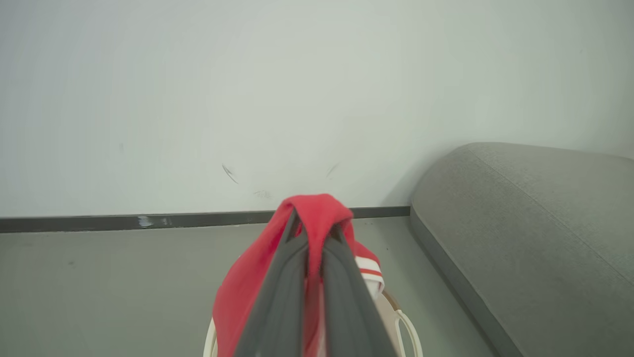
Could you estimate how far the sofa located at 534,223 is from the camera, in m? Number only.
0.42
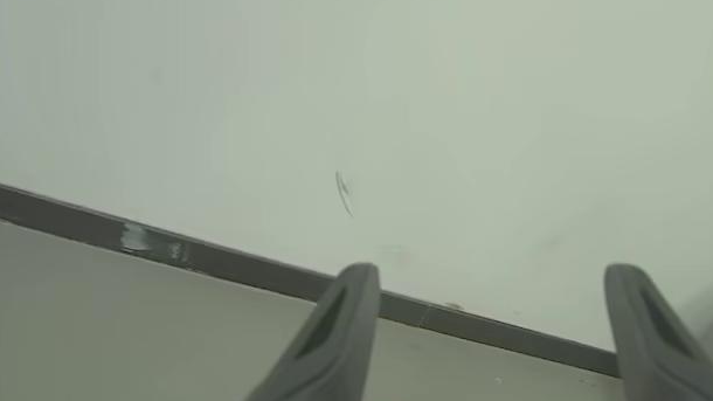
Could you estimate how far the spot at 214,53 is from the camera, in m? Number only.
0.58
